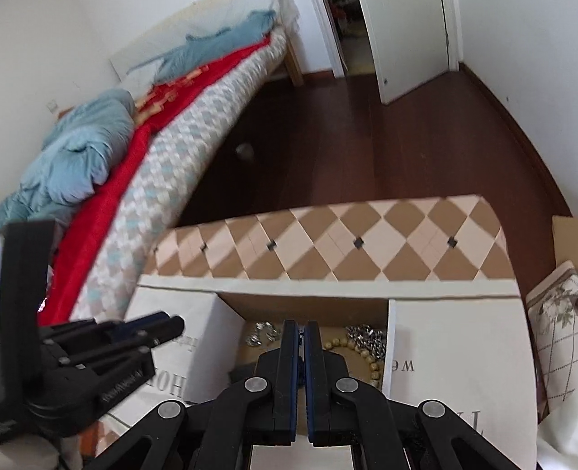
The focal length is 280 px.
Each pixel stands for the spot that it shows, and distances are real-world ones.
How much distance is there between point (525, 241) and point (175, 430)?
3.363ft

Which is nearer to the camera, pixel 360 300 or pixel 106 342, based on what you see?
pixel 106 342

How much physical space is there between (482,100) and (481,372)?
165.1cm

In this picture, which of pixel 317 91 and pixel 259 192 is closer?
pixel 259 192

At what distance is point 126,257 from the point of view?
504 mm

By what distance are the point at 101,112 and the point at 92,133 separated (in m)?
0.351

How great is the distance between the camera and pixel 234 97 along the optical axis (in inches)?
36.54

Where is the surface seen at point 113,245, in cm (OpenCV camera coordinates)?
(-37.7, 1.4, 51.5)

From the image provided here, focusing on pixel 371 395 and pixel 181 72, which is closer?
pixel 371 395

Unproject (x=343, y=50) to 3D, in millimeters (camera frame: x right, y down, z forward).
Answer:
(506, -1809, 2244)

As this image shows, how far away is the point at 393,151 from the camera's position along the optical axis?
3.667ft

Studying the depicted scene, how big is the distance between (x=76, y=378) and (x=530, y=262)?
1.026 m

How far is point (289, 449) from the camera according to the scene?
8.58 inches

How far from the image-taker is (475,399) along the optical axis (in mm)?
189

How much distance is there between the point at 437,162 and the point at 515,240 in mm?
455

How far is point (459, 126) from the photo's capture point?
1.107 meters

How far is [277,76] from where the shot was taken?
1.877 metres

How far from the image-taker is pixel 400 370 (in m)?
0.236

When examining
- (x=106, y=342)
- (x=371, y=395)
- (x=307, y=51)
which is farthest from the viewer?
(x=307, y=51)

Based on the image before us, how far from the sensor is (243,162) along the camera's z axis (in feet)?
4.616

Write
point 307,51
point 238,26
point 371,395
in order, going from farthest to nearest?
point 307,51, point 238,26, point 371,395

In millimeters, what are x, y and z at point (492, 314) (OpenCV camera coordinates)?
(219, 81, 232)

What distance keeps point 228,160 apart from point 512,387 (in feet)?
4.979
